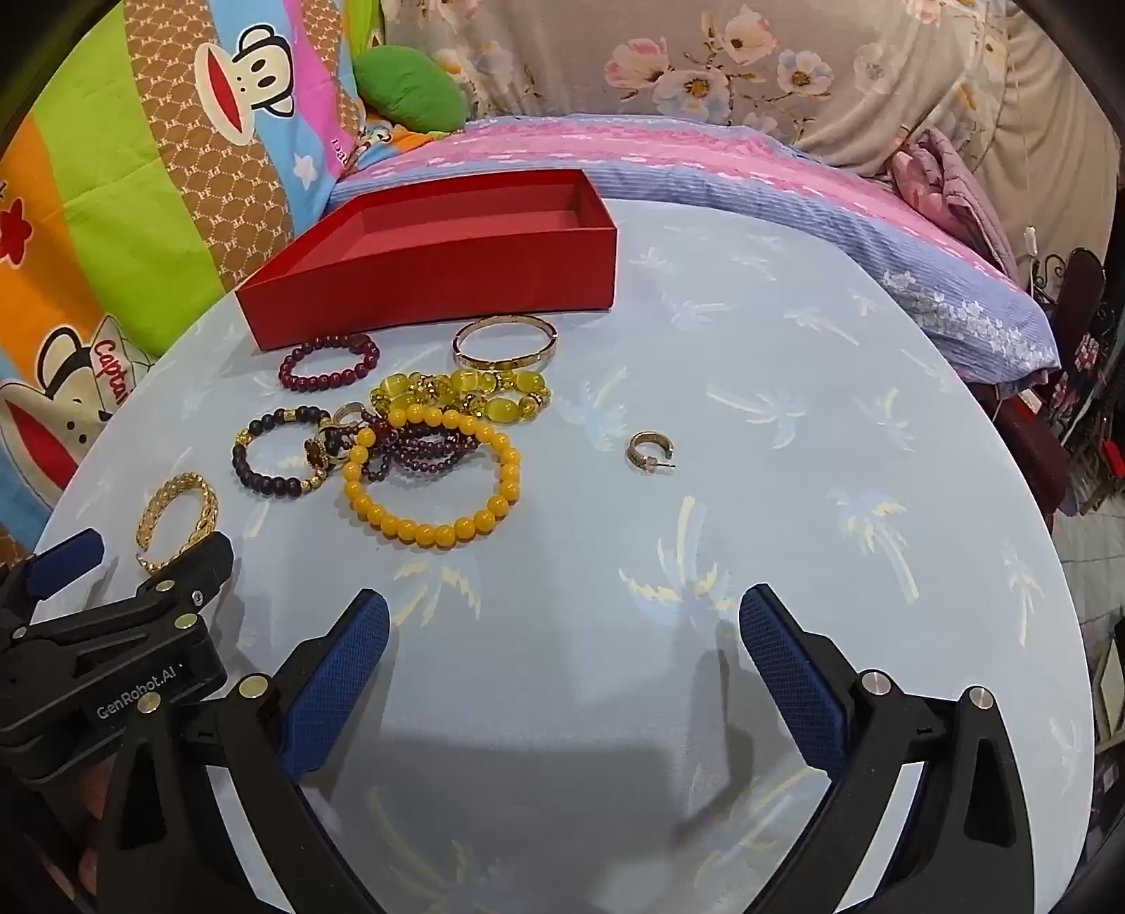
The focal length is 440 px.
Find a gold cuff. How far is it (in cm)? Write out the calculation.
Location: (466, 331)
Endpoints: (453, 343), (556, 343)
Span in the image = 556 − 453 = 103 px
True span ≈ 5.6 cm
Distance = focal length × true span ÷ span in the image = 440 × 5.6 ÷ 103 = 23.9 cm
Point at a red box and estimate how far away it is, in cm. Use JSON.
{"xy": [505, 242], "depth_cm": 20.4}
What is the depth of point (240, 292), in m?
0.200
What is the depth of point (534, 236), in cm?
20.3
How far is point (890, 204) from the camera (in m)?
0.642
